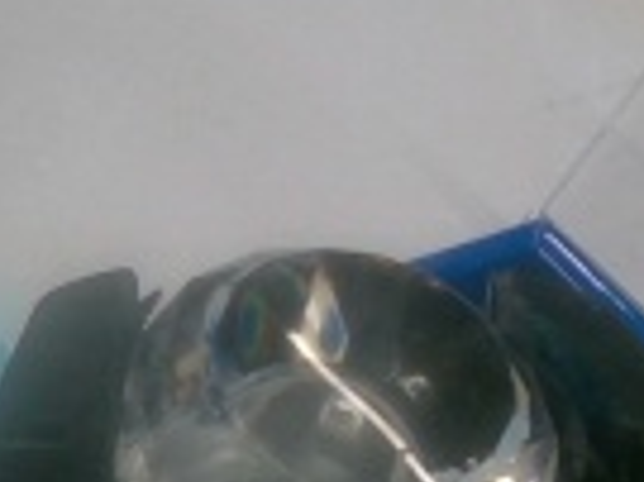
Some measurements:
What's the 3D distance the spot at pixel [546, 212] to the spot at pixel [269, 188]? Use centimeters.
roughly 8.4 cm
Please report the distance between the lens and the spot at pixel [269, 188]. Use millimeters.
The camera is 318 mm from the spot at pixel [269, 188].
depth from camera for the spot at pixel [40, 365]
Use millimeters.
Approximately 84 mm.
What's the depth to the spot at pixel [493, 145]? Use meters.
0.356 m.
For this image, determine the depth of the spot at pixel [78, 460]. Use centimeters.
It's about 7.3 cm away.
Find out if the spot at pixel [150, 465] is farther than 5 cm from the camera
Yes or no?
yes
